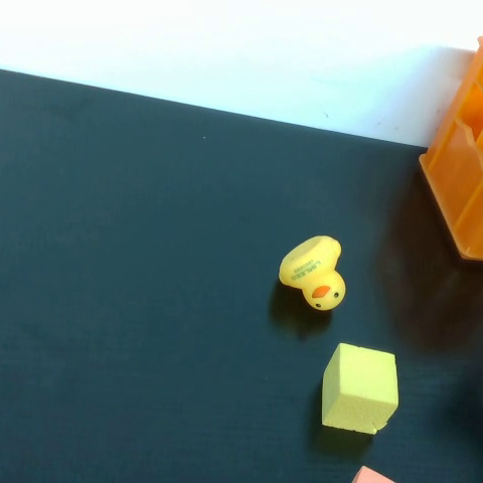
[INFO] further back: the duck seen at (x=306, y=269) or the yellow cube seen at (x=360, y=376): the duck
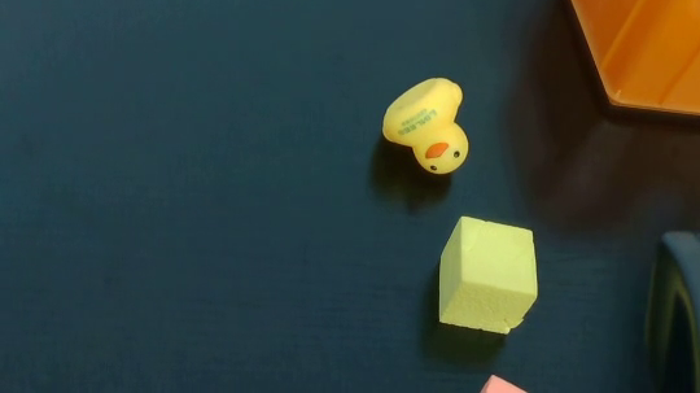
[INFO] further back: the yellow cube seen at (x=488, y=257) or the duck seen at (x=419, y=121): the duck
